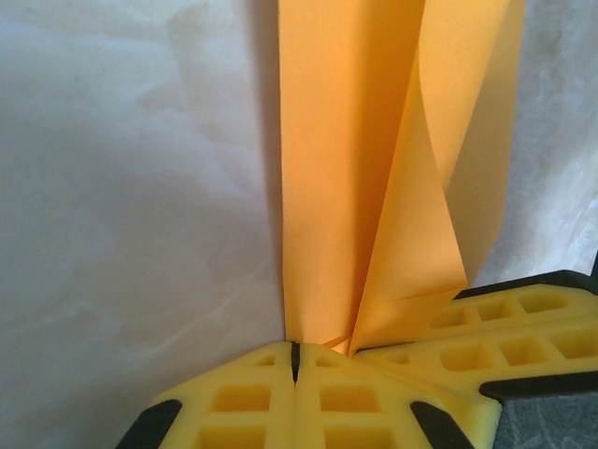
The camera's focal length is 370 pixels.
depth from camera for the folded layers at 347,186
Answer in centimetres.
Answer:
8.5 cm
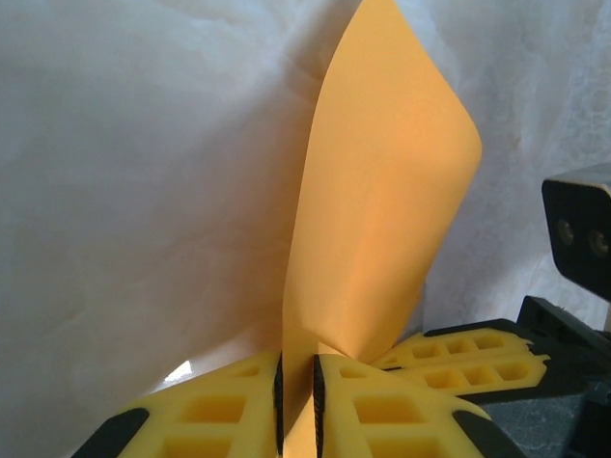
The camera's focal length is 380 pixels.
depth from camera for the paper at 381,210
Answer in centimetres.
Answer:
13.4 cm
